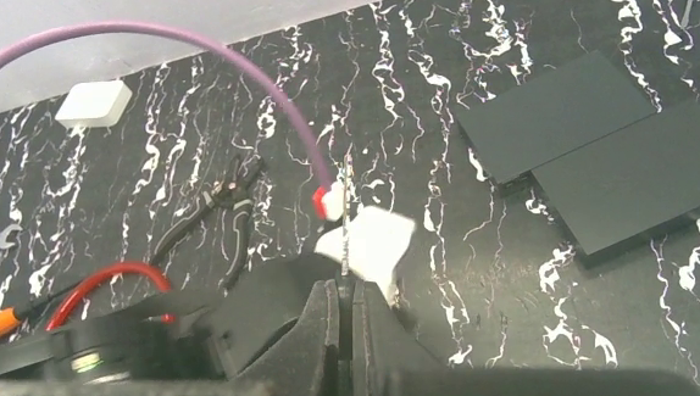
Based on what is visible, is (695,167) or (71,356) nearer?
(71,356)

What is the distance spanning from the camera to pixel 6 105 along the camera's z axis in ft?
2.941

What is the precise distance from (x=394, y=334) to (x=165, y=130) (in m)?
0.695

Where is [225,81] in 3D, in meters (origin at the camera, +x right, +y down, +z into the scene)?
(-0.174, -0.163, 0.749)

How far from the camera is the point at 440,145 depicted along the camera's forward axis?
1.866 ft

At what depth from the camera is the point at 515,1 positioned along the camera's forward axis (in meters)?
0.649

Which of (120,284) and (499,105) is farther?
(120,284)

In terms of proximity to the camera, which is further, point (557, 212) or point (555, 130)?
point (555, 130)

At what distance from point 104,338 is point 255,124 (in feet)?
1.557

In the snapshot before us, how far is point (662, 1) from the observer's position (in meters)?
0.576

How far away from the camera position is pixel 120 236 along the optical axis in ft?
2.135

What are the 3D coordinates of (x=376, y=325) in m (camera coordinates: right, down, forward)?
(0.005, 0.025, 0.103)

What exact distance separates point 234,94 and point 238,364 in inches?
21.61

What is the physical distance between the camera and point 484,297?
0.463 metres

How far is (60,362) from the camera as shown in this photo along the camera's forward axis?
221 millimetres

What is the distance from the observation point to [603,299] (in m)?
0.430

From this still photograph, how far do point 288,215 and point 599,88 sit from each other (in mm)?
341

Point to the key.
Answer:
(346, 232)
